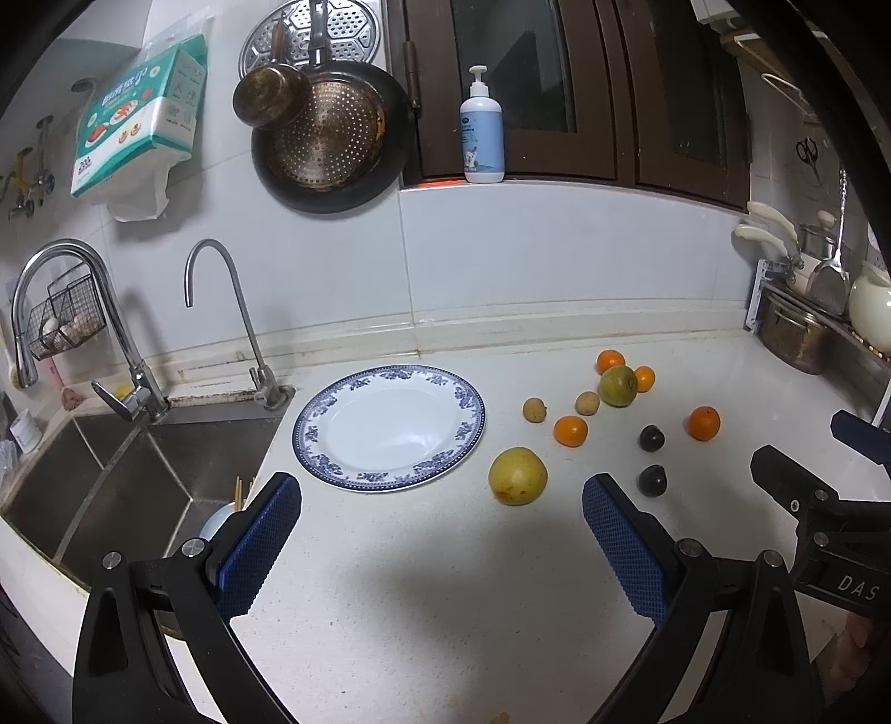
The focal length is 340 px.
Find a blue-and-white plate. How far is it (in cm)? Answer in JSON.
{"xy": [394, 426], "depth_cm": 37.9}
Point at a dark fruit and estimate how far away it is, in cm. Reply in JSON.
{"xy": [651, 481], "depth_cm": 25.3}
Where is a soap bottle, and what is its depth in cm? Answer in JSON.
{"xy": [480, 111], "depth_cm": 35.9}
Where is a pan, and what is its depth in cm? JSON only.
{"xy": [344, 149], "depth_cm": 34.1}
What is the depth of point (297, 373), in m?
0.510
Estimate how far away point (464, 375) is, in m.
0.463
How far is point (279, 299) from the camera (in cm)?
48.3
